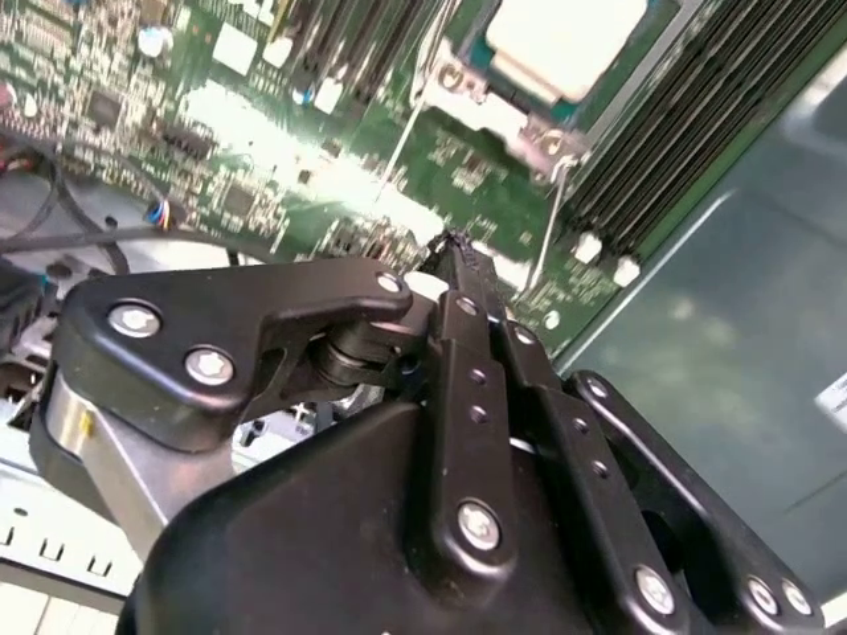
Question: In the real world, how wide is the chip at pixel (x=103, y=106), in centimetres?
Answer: 1.2 cm.

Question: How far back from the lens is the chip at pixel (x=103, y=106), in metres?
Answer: 0.199 m.

